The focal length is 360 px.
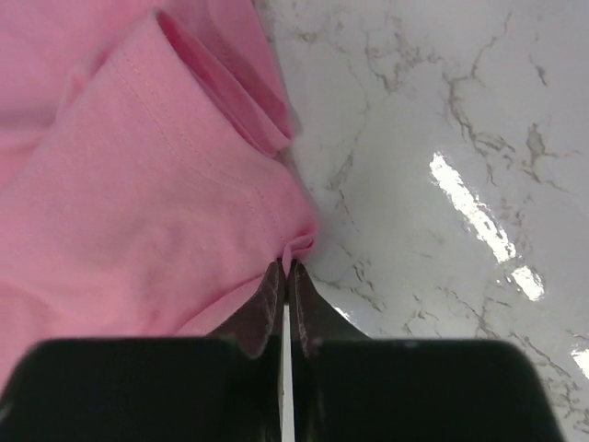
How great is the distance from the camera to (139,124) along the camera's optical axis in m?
0.135

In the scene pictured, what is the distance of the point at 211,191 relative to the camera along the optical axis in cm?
14.4

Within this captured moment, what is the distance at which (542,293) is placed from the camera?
0.131 m

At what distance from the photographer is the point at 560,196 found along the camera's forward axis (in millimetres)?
122

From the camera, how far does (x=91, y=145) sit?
0.468 feet

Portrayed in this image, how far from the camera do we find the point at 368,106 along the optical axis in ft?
0.424

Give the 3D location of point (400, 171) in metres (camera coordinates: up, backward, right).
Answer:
(0.018, -0.132, 0.040)

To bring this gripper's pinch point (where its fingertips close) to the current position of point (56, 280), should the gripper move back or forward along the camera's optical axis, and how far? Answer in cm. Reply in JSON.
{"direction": "forward", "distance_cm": 2.1}

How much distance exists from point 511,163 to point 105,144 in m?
0.151

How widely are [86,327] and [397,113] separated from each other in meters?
0.178

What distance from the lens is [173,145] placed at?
0.445 ft

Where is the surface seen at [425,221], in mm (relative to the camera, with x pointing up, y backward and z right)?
(0, -135, 50)

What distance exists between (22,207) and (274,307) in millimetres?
134

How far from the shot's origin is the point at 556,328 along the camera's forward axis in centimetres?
13.3

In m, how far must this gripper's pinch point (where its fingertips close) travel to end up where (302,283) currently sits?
0.032

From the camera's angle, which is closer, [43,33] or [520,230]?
[520,230]

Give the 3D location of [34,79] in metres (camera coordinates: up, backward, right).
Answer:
(0.063, -0.158, -0.115)

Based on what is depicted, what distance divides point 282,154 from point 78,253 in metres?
0.104

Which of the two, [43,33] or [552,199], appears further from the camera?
[43,33]

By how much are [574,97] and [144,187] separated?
15.6cm

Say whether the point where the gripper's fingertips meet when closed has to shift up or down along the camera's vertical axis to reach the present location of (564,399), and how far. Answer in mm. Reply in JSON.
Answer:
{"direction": "down", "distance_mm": 48}

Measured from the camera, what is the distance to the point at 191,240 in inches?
6.10

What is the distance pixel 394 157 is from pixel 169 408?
0.119 m

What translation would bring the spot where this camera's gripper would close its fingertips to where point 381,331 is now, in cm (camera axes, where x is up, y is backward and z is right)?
(-2.5, -0.1, 3.9)
